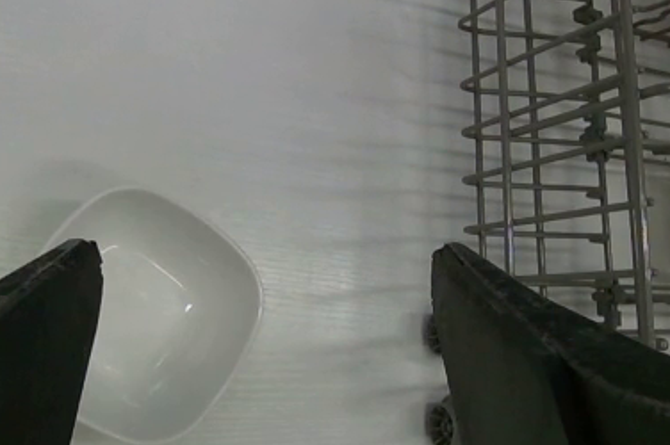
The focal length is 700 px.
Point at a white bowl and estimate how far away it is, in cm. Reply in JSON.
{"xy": [180, 308], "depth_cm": 35.4}
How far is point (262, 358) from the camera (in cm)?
37.2
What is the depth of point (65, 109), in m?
0.354
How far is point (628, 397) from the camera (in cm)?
6.5
